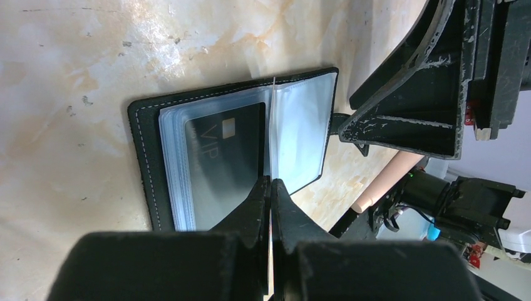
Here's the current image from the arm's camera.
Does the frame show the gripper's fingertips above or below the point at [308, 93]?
below
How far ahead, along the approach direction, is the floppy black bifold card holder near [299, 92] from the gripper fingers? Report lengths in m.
around 0.065 metres
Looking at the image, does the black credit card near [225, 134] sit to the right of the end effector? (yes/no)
no
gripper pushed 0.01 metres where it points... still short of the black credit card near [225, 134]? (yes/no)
yes
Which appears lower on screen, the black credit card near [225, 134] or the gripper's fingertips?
the gripper's fingertips
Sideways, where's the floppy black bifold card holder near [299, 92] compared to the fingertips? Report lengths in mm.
right 20 millimetres
